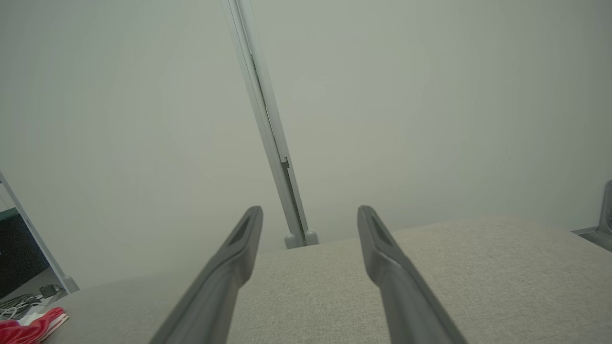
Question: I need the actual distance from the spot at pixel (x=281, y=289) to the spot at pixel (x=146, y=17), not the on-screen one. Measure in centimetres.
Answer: 78.3 cm

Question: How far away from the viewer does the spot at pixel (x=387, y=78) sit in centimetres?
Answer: 63.1 cm

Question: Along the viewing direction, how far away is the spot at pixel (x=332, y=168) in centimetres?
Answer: 71.9 cm

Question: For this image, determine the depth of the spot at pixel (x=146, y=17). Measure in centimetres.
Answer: 62.1 cm

